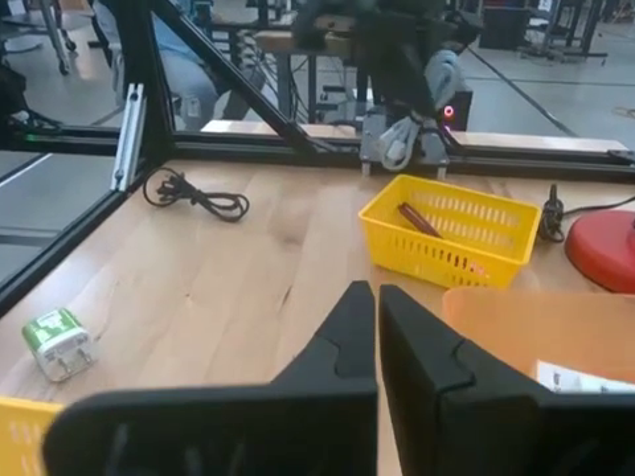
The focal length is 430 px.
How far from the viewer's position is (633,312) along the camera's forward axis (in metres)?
0.289

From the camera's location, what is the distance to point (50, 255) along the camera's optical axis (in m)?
0.442

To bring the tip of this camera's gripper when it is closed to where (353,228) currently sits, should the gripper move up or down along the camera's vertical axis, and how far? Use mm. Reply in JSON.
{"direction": "up", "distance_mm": 30}

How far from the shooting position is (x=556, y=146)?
0.686 meters

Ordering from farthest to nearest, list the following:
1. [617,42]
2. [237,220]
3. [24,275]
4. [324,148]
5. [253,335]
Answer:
[617,42]
[324,148]
[237,220]
[24,275]
[253,335]

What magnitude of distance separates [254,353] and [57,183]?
2606mm

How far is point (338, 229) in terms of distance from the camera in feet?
1.599

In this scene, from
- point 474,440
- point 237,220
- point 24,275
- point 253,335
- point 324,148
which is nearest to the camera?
point 474,440

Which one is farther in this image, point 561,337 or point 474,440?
point 561,337

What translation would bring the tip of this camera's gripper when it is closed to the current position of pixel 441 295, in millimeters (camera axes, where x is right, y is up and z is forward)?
(95, -34, 281)

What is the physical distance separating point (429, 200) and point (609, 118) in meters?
3.419

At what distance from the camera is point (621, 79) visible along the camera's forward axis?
153.22 inches

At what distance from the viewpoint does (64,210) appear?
220.8 centimetres

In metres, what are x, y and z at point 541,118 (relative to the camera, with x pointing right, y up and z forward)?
(1.656, 0.885, 3.062)

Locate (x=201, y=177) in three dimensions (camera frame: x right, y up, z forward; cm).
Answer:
(-15.7, 8.3, 60.3)

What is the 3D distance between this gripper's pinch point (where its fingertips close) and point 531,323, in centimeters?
23.8

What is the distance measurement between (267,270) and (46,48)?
5.448 meters

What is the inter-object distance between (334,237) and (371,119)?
251 millimetres

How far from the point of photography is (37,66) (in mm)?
4135

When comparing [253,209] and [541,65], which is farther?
[541,65]

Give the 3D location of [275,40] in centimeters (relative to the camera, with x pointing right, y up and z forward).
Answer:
(-16.6, 79.8, 175.1)

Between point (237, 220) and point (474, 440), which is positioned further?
point (237, 220)

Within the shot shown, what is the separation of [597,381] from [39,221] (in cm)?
238.6

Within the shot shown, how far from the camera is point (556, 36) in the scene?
14.002 feet

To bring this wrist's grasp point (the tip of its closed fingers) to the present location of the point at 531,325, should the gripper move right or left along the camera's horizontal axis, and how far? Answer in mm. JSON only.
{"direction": "right", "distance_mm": 136}

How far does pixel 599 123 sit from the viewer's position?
297.3 cm
